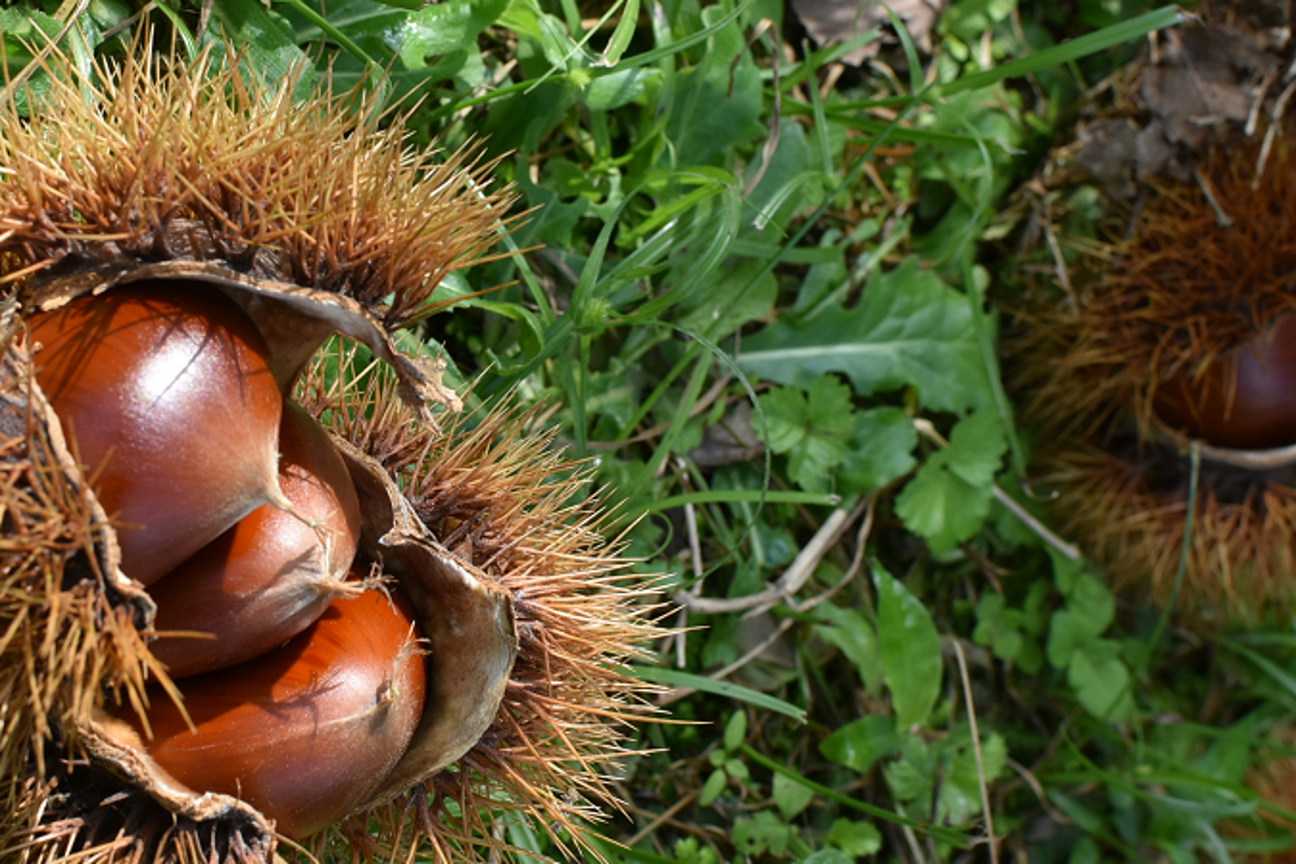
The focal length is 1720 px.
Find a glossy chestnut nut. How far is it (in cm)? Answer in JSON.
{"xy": [302, 717], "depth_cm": 17.0}
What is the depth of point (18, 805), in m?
0.162
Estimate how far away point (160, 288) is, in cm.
16.8
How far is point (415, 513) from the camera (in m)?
0.190
